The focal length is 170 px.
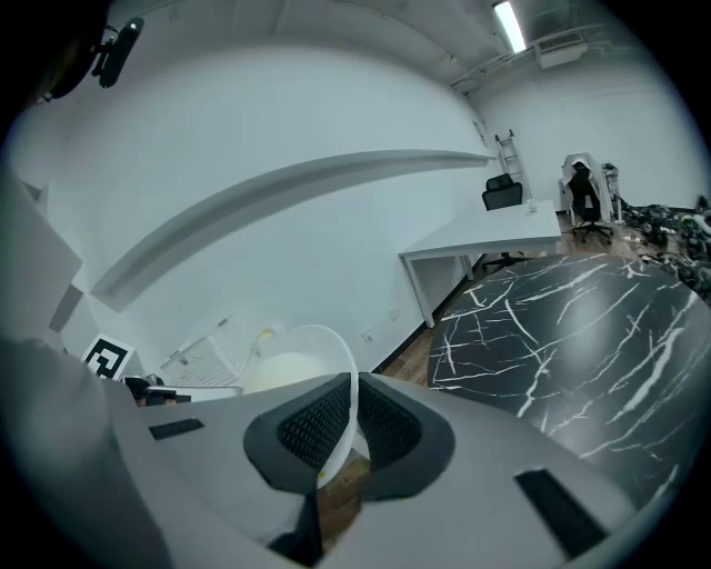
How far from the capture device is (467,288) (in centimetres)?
161.5

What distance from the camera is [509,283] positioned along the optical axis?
16.02 inches

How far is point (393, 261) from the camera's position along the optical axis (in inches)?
47.41

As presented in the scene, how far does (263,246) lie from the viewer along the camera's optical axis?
2.593ft

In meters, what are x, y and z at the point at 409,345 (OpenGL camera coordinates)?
(0.427, -0.475, -1.315)

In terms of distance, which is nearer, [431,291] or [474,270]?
[431,291]

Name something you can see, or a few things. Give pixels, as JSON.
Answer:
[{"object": "food", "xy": [282, 373]}, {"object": "marbled counter", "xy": [567, 332]}]

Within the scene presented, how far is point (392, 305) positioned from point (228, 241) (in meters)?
1.103

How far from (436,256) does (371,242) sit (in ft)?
1.407

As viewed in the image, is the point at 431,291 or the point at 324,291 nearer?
the point at 324,291

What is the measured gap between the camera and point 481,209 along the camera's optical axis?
6.606ft

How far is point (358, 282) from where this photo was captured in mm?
1068

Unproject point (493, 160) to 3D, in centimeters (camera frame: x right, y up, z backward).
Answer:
(284.3, 266.6, -239.7)

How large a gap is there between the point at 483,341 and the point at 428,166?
1.793 m

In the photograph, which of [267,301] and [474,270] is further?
[474,270]

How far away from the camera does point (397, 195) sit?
1.204 meters

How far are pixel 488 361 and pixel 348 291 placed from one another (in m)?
0.846

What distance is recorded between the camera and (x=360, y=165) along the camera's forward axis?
3.404ft
